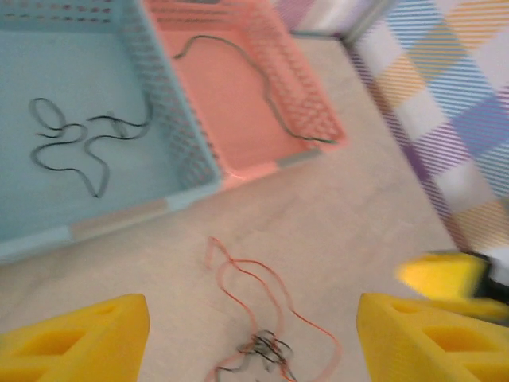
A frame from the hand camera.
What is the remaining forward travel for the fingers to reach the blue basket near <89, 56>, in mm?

Still 362 mm.

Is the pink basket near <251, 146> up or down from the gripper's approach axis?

Go down.

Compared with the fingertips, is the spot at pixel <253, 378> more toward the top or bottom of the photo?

The spot at pixel <253, 378> is closer to the bottom edge than the fingertips.

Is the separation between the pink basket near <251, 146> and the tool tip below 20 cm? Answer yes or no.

no

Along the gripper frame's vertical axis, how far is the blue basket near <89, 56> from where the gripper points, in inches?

The gripper should go 2.2 in up.

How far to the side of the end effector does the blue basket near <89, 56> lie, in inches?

My estimate is 8.0 in to the left.

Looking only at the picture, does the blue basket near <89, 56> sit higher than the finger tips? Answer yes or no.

Yes.

